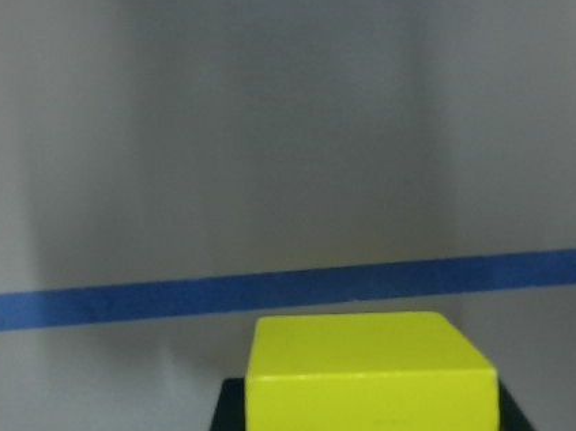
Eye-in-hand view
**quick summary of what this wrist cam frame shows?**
A bright yellow-green block sits at the bottom of the view, in front of a plain grey surface with a blue stripe running across it.

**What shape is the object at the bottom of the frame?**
a rectangular block

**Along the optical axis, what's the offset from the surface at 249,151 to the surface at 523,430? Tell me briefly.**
I'd say -42 mm.

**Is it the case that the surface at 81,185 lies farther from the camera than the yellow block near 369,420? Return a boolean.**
true

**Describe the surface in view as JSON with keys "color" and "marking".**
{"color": "grey", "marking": "blue stripe"}

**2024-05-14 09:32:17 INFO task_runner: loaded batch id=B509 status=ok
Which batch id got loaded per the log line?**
B509

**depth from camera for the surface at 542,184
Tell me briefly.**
Close to 171 mm.

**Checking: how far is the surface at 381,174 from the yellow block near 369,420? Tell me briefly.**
About 69 mm, straight-line.

